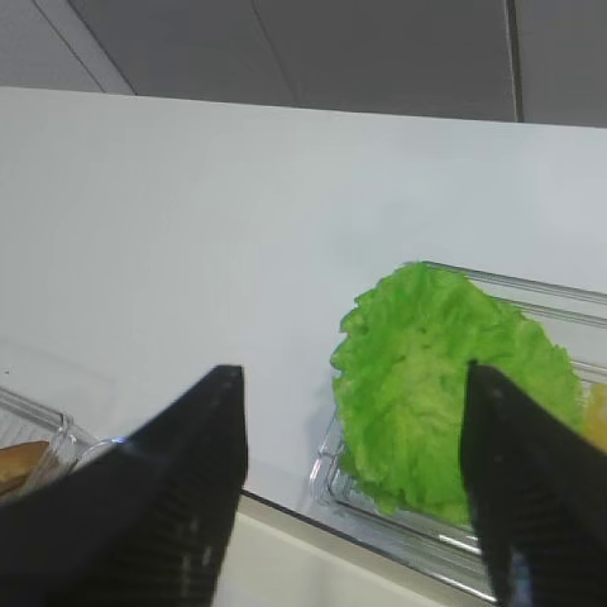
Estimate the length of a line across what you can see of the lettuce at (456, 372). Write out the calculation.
Physical size: about 12.4 cm
Edges: (344, 467), (524, 316)
Apparent size = sqrt((524 - 344)^2 + (467 - 316)^2) = 235 px
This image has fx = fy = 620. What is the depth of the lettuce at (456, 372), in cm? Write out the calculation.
Depth = focal length * physical size / apparent size = 620 * 12.4 / 235 = 32.7 cm
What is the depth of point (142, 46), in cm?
109.9
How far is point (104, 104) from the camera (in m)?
0.637
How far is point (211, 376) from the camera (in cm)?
11.1
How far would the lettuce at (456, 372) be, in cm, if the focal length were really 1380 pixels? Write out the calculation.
Depth = focal length * physical size / apparent size = 1380 * 12.4 / 235 = 72.8 cm
